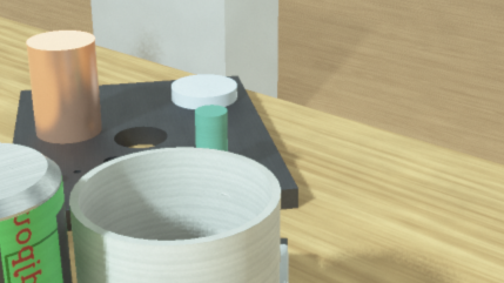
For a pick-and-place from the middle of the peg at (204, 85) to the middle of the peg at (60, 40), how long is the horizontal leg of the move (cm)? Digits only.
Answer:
11
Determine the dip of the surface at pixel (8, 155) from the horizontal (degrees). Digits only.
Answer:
0
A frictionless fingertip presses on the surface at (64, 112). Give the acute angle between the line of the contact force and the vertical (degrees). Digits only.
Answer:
90
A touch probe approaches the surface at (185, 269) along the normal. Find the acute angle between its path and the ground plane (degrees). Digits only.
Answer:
0
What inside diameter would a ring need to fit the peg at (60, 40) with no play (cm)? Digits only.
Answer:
5
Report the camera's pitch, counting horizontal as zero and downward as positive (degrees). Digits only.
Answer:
24
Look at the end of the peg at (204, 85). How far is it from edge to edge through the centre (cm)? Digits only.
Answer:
5
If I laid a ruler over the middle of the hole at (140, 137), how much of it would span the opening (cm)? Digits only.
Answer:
4
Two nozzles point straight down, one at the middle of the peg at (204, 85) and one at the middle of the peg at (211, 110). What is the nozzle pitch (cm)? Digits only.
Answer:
14
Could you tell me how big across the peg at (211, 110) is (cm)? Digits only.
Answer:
2
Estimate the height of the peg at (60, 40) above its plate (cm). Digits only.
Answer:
7
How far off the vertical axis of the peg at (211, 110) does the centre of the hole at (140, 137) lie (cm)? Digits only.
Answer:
8
